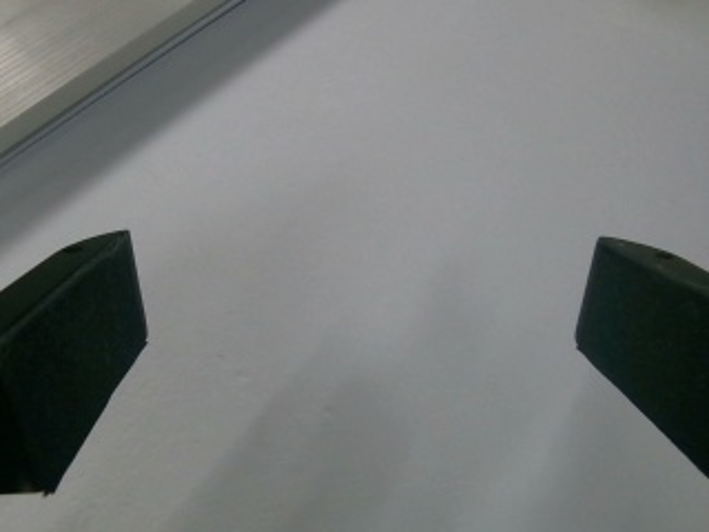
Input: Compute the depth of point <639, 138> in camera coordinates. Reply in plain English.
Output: Roughly 192 mm from the viewpoint.
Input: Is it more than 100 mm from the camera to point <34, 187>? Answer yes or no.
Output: Yes.
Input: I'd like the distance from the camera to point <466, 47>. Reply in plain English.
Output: Around 225 mm.
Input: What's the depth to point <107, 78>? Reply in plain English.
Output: I'd say 208 mm.
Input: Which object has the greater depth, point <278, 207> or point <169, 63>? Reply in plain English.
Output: Point <169, 63> lies farther out.
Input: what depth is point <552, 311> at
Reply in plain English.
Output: Roughly 154 mm.
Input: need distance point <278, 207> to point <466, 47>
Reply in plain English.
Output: approx 123 mm
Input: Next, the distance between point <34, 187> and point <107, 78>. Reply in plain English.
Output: 60 mm or so.
